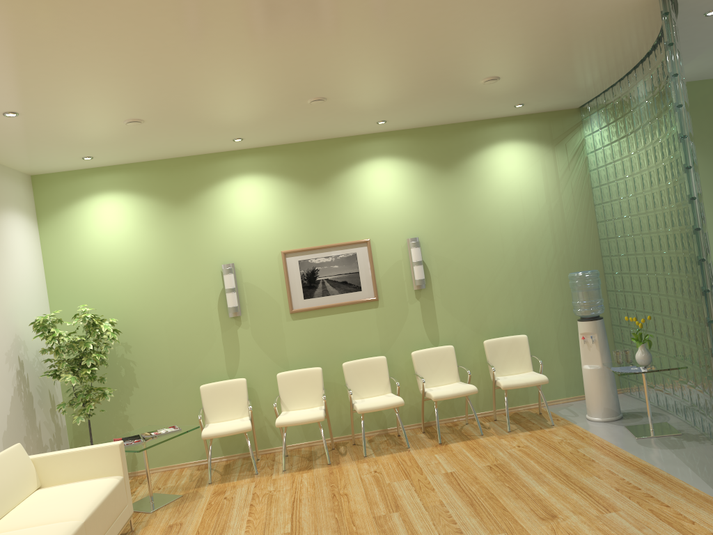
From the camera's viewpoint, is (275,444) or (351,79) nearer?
(351,79)

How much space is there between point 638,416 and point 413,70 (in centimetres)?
408

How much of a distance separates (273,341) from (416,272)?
5.73 ft

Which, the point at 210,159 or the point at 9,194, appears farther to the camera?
the point at 210,159

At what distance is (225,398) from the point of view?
6560mm

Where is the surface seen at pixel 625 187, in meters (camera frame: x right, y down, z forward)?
(2.78, -0.82, 6.37)

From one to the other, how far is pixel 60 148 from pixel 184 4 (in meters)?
3.10

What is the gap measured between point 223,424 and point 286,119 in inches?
122

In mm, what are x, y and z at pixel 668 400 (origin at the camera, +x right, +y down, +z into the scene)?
(3085, 1317, 6100)

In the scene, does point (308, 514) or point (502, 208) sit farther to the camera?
point (502, 208)

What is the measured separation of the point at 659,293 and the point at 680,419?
1204mm

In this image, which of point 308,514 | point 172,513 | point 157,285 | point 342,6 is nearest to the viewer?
point 342,6

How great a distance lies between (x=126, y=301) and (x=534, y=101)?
486 centimetres

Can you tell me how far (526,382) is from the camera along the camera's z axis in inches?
247

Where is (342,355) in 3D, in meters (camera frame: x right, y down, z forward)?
(-0.15, 0.98, 6.87)

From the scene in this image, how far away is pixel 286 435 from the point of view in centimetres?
680

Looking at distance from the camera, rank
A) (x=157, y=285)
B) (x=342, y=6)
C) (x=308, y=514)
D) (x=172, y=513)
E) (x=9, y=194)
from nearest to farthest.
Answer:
(x=342, y=6)
(x=308, y=514)
(x=172, y=513)
(x=9, y=194)
(x=157, y=285)

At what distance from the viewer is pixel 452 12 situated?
384 cm

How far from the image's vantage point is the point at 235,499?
17.9 ft

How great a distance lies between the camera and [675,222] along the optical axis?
5.31 m

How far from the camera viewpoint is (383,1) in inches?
139

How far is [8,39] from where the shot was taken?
10.9 ft

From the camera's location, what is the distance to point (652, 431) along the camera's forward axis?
5.63 metres
